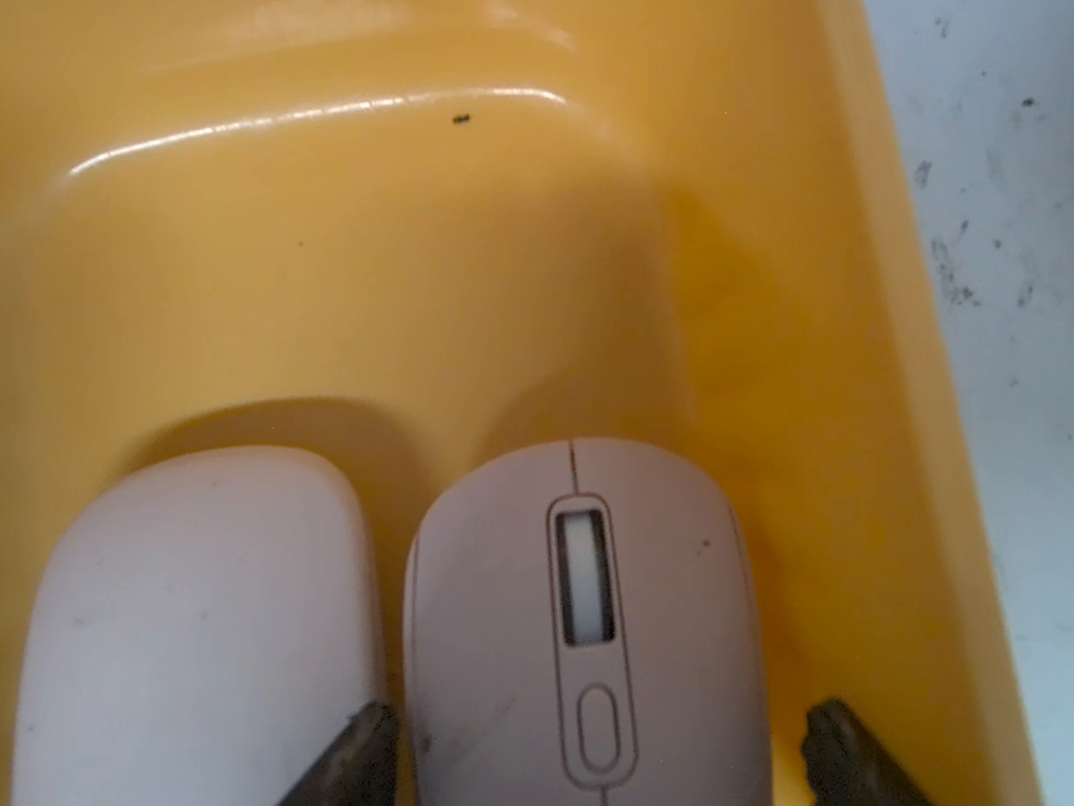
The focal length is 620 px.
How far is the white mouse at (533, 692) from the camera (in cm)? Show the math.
Actual size ≈ 5.3 cm
Opposite edges: (407, 696), (763, 686)
Apparent size = √((763 − 407)² + (696 − 686)²) = 356 px
Depth = focal length × actual size / apparent size = 620 × 5.3 / 356 = 9.2 cm
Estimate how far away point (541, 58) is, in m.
0.125
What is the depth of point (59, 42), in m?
0.104
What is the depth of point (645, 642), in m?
0.091
